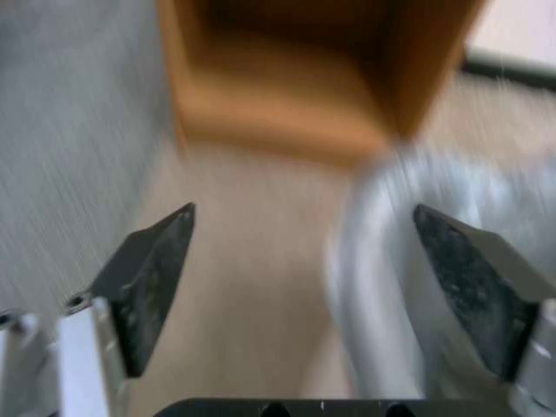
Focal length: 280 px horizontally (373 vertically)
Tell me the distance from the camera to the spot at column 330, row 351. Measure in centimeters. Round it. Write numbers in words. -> thirty-eight centimetres
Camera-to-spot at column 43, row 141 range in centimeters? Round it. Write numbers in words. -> fifty-one centimetres
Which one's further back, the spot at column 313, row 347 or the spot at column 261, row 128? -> the spot at column 261, row 128
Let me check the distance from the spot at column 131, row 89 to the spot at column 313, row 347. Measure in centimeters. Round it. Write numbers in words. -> fifty-five centimetres
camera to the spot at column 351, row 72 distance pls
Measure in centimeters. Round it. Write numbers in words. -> fifty-seven centimetres
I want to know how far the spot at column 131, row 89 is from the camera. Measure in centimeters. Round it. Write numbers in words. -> sixty-one centimetres
